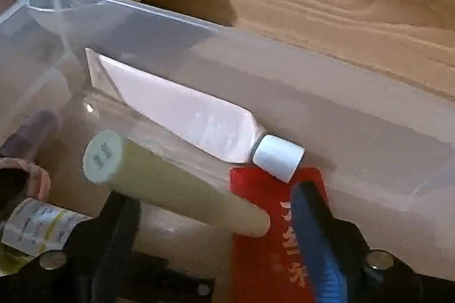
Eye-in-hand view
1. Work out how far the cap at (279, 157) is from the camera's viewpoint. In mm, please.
188 mm
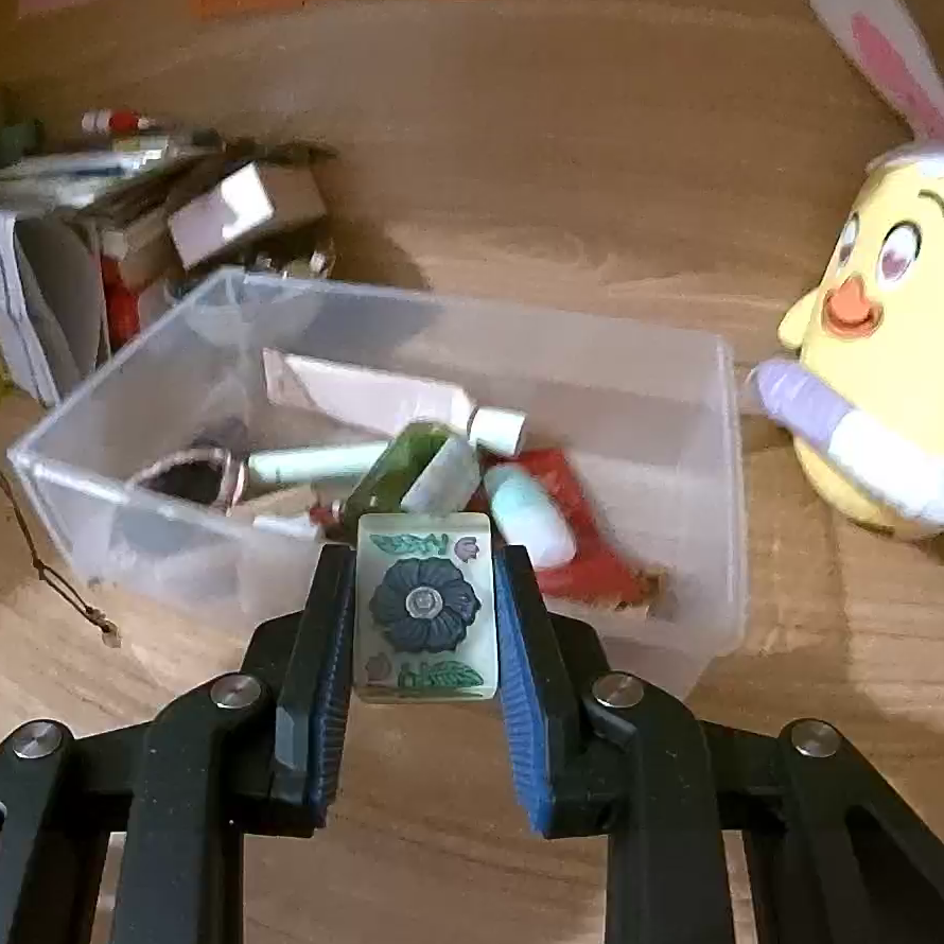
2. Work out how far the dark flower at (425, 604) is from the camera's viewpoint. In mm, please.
111 mm
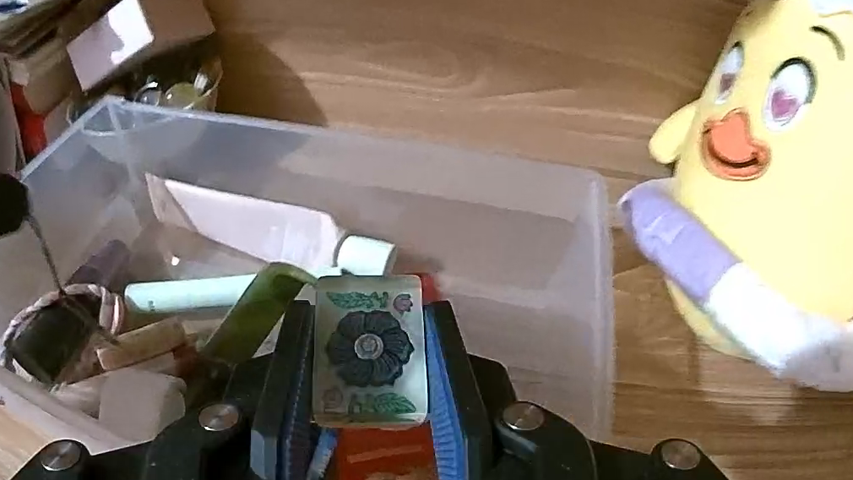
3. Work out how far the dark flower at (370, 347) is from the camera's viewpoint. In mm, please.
112 mm
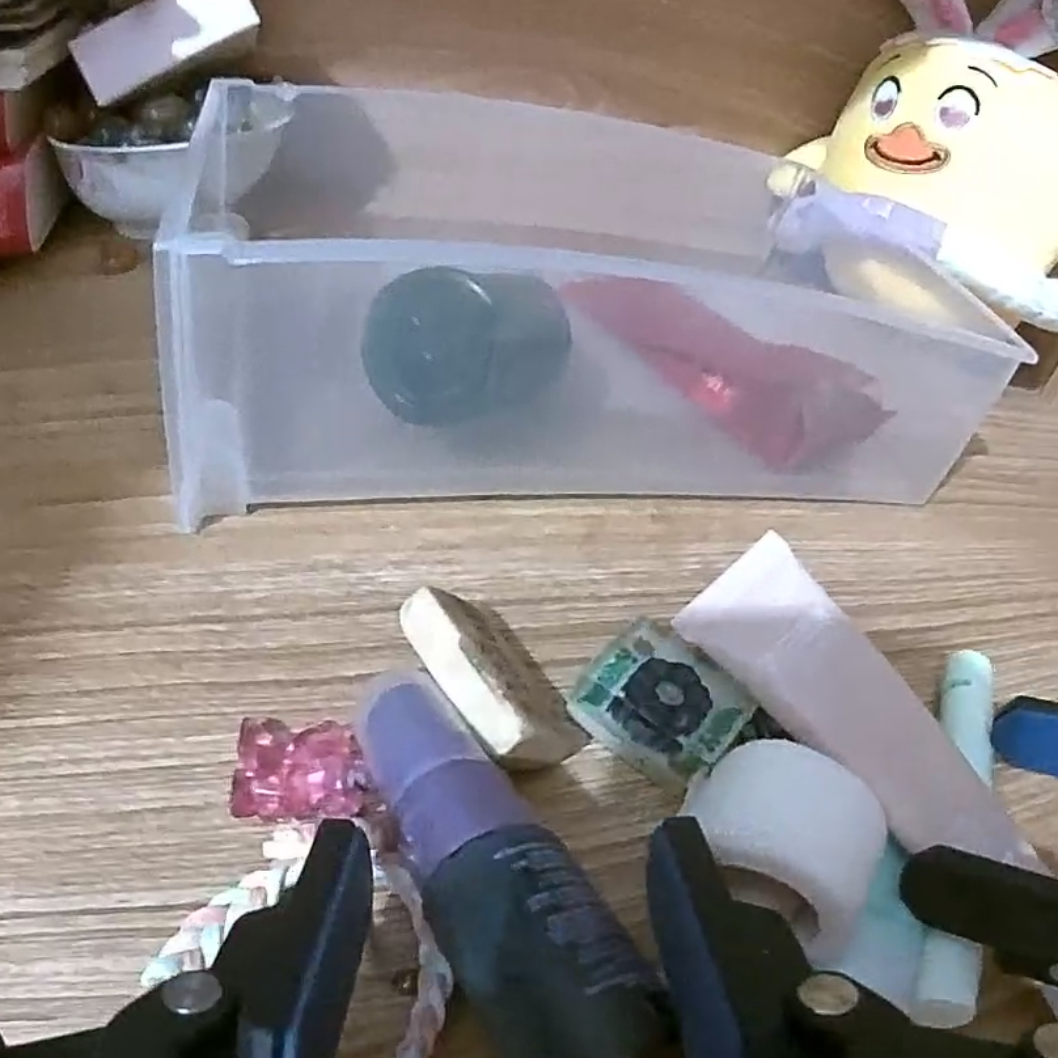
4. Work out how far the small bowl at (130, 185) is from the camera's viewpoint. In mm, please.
248 mm
